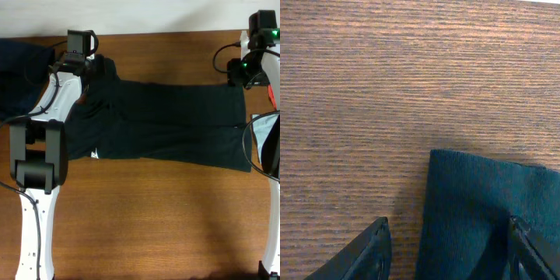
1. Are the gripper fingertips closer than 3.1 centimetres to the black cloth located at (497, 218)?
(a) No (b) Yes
(b)
